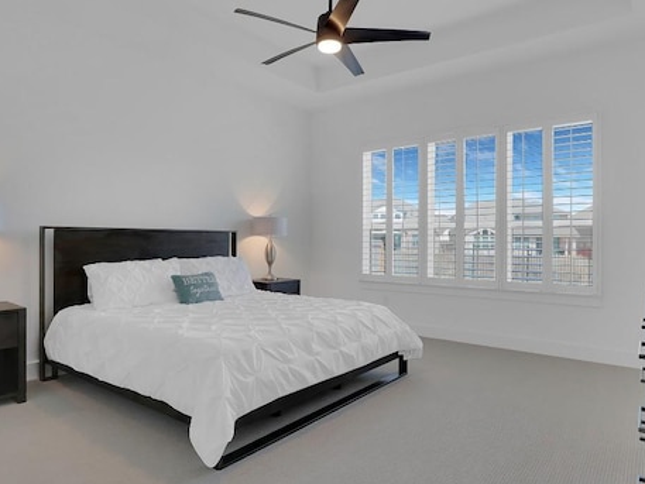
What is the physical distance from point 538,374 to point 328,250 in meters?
3.13

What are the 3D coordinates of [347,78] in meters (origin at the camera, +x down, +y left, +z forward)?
(-1.93, -0.29, 5.49)

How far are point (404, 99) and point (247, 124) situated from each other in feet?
6.34

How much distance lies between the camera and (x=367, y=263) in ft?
20.0

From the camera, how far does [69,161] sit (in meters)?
3.98

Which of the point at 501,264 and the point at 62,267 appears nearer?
the point at 62,267

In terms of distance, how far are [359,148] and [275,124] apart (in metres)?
1.13

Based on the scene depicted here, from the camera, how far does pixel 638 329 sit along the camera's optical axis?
4304 mm

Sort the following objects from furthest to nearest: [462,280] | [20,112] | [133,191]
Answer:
1. [462,280]
2. [133,191]
3. [20,112]

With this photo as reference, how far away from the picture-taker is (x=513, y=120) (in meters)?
4.93

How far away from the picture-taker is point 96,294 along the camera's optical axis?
12.1 feet

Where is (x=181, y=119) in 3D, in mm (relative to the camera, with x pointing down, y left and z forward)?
(-1301, 1496, 4887)

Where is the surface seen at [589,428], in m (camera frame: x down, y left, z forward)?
(1.15, -1.64, 2.96)

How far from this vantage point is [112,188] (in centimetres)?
430

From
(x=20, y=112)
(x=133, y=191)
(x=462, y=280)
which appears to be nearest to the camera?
(x=20, y=112)

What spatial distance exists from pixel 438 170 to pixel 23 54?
4.20 metres

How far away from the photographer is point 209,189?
17.2 feet

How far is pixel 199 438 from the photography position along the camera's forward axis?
7.67ft

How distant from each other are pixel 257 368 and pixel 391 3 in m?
3.45

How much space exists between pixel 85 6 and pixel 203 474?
3.65m

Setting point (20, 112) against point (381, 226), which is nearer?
point (20, 112)

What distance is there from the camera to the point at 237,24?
464cm

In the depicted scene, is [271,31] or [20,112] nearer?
[20,112]
